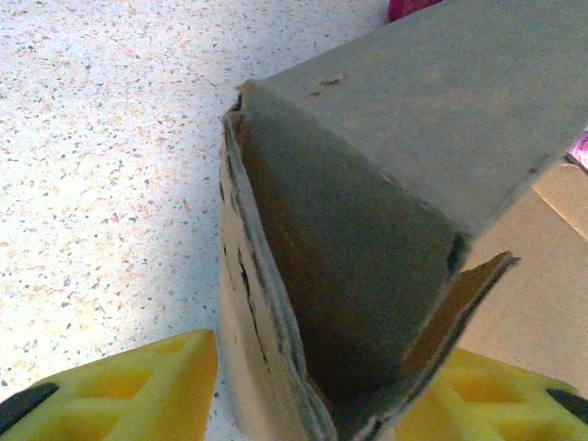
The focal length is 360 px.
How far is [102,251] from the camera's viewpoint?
19.7cm

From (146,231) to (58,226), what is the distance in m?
0.046

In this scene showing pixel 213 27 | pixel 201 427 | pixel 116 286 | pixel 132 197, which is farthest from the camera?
pixel 213 27

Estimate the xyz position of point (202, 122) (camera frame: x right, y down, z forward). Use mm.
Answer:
(-63, -67, 246)

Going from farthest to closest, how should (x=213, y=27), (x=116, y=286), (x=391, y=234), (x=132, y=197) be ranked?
(x=213, y=27) → (x=132, y=197) → (x=116, y=286) → (x=391, y=234)

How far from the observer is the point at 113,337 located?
0.182 metres

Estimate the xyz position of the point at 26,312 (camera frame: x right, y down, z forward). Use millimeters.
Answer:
(-133, 46, 176)

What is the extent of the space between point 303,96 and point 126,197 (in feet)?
0.595

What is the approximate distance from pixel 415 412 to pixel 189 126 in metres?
0.221

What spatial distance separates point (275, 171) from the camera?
6.5cm

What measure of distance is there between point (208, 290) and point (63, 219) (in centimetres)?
9.0

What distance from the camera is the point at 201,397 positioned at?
82mm

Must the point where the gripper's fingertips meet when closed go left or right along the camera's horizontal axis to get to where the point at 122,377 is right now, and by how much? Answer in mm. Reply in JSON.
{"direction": "left", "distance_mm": 36}

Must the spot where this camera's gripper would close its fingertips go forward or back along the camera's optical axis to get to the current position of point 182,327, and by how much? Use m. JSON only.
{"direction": "forward", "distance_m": 0.099}

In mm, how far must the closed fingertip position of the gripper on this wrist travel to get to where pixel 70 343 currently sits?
142

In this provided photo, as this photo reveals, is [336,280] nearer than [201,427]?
Yes

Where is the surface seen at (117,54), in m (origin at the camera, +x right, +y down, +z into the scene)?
(-0.125, -0.117, 0.250)

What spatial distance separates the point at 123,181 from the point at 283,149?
18.4 centimetres

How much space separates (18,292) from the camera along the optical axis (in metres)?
0.179

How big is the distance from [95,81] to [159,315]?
16.3 centimetres

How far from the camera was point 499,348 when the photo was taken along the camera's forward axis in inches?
9.17

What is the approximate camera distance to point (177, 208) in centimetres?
21.8

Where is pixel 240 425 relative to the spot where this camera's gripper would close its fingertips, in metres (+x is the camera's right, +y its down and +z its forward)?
(-0.028, 0.070, 0.086)

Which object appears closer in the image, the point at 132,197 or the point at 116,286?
the point at 116,286

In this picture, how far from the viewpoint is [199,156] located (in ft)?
0.771

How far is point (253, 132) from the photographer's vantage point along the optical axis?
2.58 inches

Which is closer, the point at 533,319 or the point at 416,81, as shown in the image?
the point at 416,81
